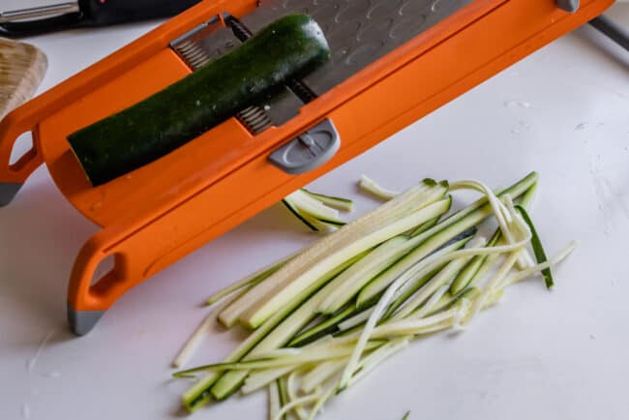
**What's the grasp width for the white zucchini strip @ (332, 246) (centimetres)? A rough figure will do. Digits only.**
1

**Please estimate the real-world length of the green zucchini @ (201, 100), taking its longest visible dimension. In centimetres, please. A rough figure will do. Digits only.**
15

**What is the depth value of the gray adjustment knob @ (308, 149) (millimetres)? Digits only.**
733

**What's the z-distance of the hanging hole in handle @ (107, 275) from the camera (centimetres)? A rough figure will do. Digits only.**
74

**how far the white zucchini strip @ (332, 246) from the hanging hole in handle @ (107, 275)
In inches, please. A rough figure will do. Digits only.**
5

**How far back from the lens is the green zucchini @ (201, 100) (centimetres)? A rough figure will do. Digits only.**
75

